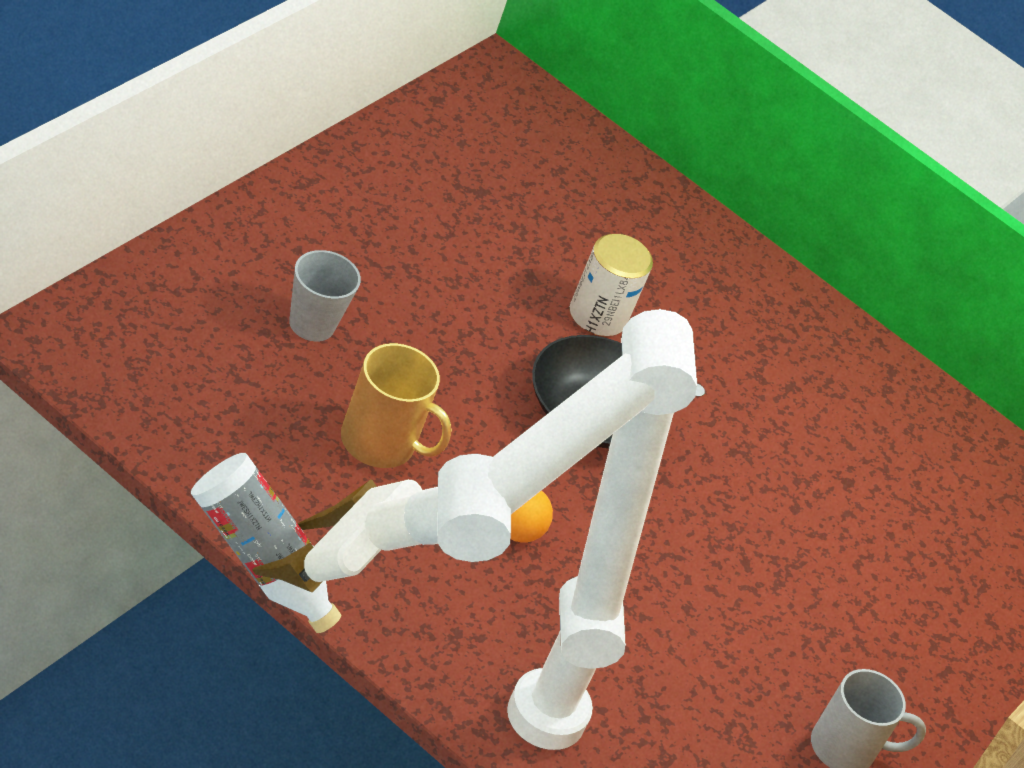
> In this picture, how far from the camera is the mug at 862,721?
2.71 m
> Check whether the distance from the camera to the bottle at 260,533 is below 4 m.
Yes
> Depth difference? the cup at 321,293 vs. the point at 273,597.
0.51 m
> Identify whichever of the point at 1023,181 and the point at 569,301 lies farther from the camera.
The point at 1023,181
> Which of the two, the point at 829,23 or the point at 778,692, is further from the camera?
The point at 829,23
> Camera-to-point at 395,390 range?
2.91 m
